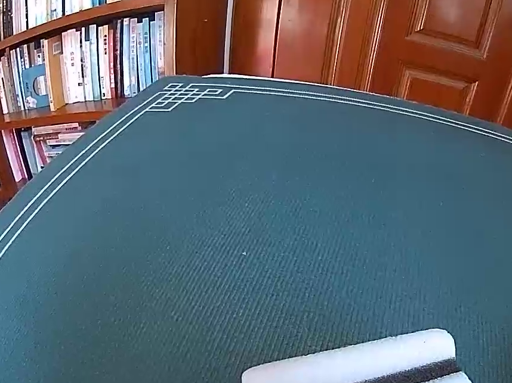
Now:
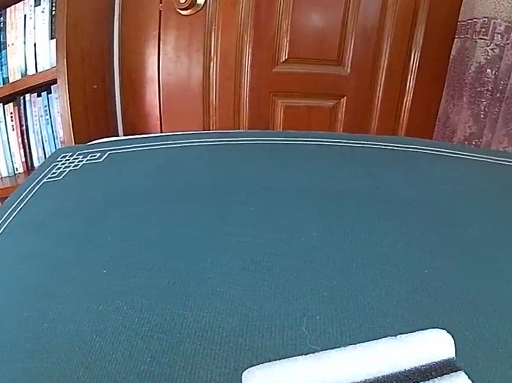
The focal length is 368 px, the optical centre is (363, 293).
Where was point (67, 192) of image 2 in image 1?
[178, 131]
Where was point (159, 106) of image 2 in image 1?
[274, 51]
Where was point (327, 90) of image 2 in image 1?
[460, 71]
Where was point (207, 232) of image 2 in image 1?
[386, 228]
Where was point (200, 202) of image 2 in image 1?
[369, 181]
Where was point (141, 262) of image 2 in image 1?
[297, 254]
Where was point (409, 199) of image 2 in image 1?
out of view
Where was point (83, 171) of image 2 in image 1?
[200, 108]
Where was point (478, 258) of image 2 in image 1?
out of view
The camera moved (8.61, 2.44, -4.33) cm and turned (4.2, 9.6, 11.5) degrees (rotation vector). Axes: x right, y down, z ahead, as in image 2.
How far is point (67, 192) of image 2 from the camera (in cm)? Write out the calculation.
Match in image 1: (178, 131)
Lens distortion: too large to triangulate
Estimated depth ≈ 26.9 cm
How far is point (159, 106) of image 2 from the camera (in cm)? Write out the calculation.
Match in image 1: (274, 51)
Lens distortion: too large to triangulate
Estimated depth ≈ 74.2 cm
